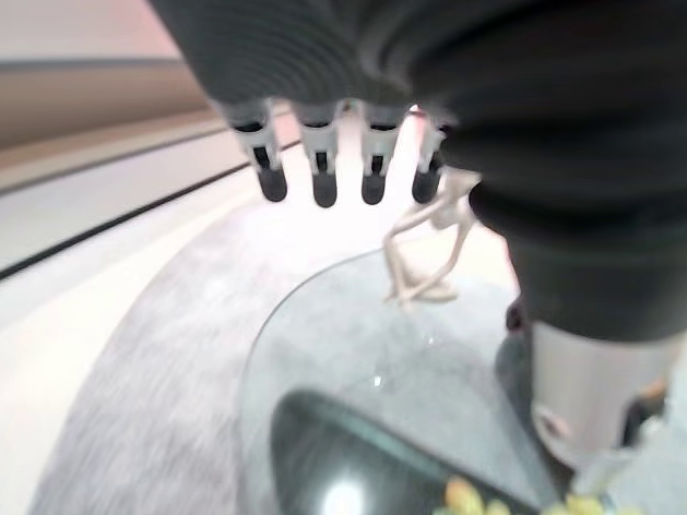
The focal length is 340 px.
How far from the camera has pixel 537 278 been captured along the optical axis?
64 millimetres

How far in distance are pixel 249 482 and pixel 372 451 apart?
104mm

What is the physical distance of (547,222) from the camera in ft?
0.17

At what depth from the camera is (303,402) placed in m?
0.33

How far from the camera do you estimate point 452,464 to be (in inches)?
11.32

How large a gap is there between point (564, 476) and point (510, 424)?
55 millimetres

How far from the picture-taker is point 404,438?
1.006 ft

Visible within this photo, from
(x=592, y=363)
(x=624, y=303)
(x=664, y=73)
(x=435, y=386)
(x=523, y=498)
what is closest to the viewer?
(x=664, y=73)

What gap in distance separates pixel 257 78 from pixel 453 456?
0.33 m

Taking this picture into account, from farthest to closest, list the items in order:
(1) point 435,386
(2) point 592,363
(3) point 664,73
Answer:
(1) point 435,386, (2) point 592,363, (3) point 664,73

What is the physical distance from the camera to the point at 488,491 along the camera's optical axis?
0.887 ft

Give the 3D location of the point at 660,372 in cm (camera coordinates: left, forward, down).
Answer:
(-9.0, 9.4, 3.3)

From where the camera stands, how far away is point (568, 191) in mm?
46

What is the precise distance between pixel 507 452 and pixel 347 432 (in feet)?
0.47

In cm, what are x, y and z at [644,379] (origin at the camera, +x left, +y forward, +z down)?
(-8.7, 9.5, 3.5)

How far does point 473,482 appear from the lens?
0.902 feet

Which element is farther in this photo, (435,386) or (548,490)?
(435,386)

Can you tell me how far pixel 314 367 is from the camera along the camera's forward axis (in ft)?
1.19

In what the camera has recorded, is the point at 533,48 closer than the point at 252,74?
Yes

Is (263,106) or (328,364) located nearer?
(263,106)

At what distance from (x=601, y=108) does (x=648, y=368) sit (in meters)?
0.09

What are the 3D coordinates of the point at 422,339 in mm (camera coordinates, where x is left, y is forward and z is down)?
(-96, 414, 102)

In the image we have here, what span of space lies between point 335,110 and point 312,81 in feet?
0.05
